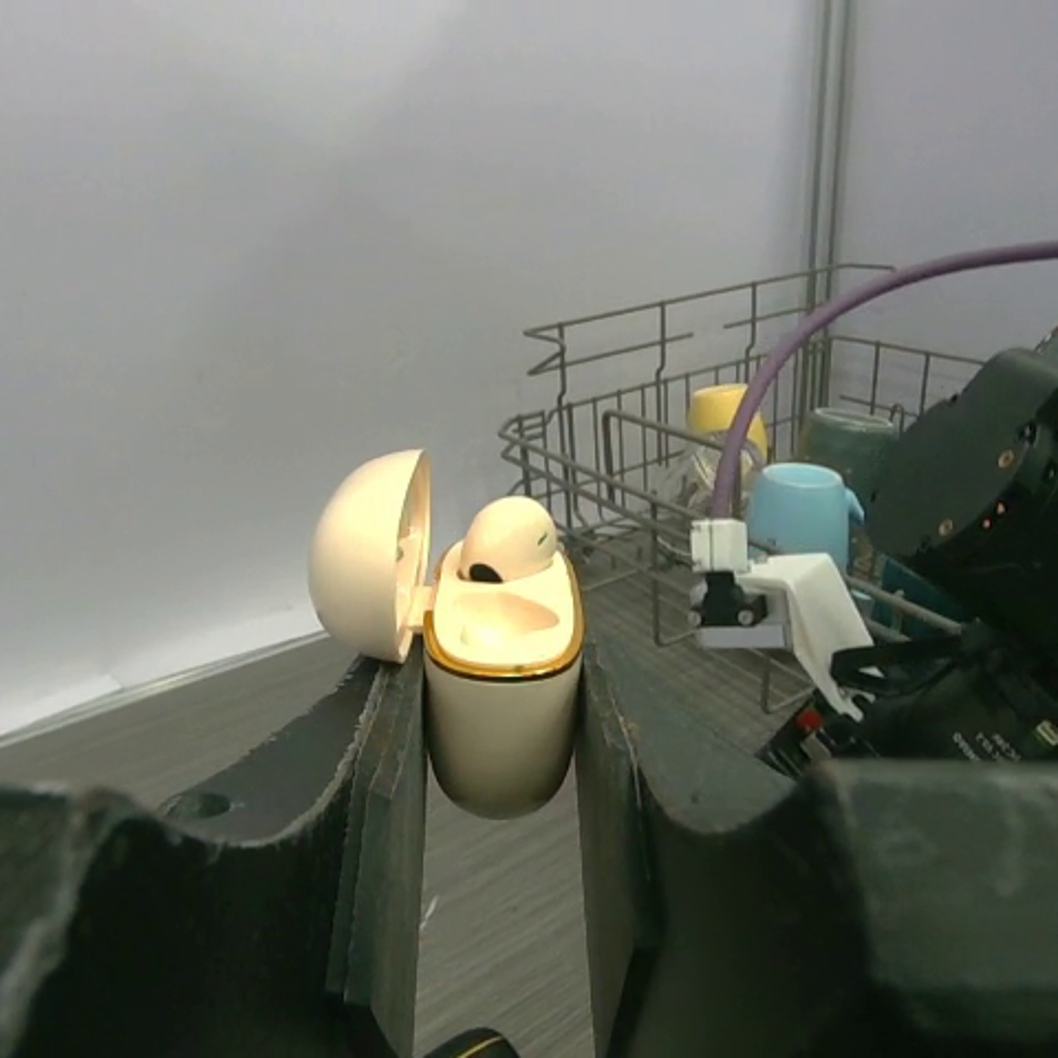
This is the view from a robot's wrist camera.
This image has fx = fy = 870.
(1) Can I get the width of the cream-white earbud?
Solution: 0.6 inches
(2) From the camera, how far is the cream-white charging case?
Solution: 4.6 inches
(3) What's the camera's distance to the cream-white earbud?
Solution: 5.4 inches
